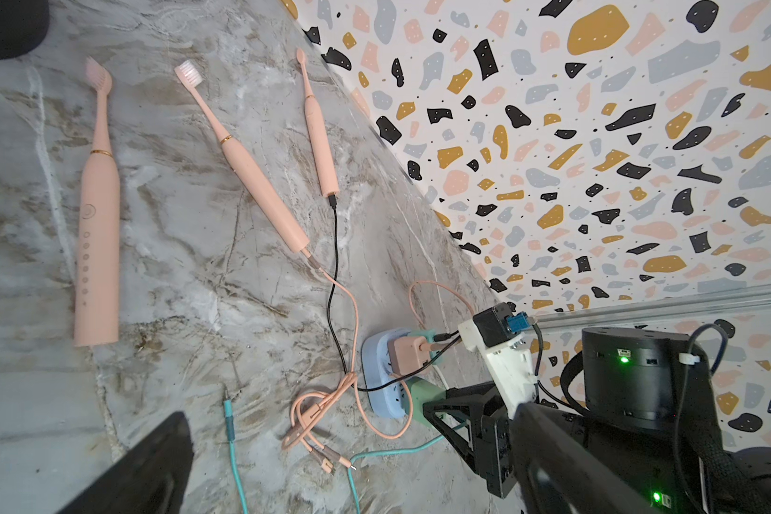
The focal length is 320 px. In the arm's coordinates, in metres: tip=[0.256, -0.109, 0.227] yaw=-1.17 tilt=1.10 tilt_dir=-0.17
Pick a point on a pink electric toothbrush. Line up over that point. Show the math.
Pink electric toothbrush: at (240, 159)
Going straight down, the gripper lands at: (132, 400)
Error right in the picture ~ 0.047 m
Error up in the picture ~ 0.216 m
Picture right, in the arm's axes = (cos(yaw), sin(yaw)) = (cos(-1.17), sin(-1.17)) = (0.390, -0.921)
Picture up, in the arm's axes = (-sin(yaw), cos(yaw)) = (0.921, 0.390)
Move = error right * picture right + error up * picture up = 0.047 * (0.390, -0.921) + 0.216 * (0.921, 0.390) = (0.217, 0.041) m
New position = tip + move = (0.256, -0.109) + (0.217, 0.041) = (0.473, -0.068) m
Length of the move = sqrt(0.217**2 + 0.041**2) = 0.221 m
Lined up to begin with (within 0.02 m)? 0.221 >= 0.02, so no
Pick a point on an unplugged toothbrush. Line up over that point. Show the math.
Unplugged toothbrush: at (99, 208)
Going straight down, the gripper lands at: (132, 400)
Error right in the picture ~ -0.054 m
Error up in the picture ~ 0.122 m
Picture right, in the arm's axes = (cos(yaw), sin(yaw)) = (cos(-1.17), sin(-1.17)) = (0.390, -0.921)
Picture up, in the arm's axes = (-sin(yaw), cos(yaw)) = (0.921, 0.390)
Move = error right * picture right + error up * picture up = -0.054 * (0.390, -0.921) + 0.122 * (0.921, 0.390) = (0.091, 0.097) m
New position = tip + move = (0.256, -0.109) + (0.091, 0.097) = (0.347, -0.012) m
Length of the move = sqrt(0.091**2 + 0.097**2) = 0.133 m
Lined up to begin with (within 0.02 m)? 0.133 >= 0.02, so no
